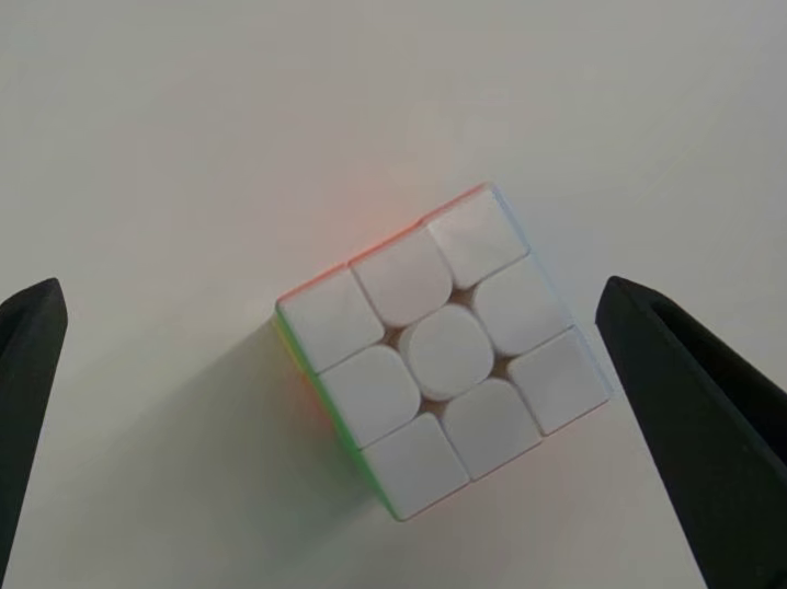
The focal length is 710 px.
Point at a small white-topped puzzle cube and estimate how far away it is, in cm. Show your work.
Location: (442, 351)
Endpoints: (330, 415), (552, 291)
Size in the image = √((552 - 330)² + (415 - 291)²) = 254 px
Real size ≈ 5.7 cm
Distance = focal length × real size / size in the image = 710 × 5.7 / 254 = 15.9 cm
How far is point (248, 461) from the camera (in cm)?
21.0
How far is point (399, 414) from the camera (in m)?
0.155
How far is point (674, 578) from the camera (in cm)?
21.2
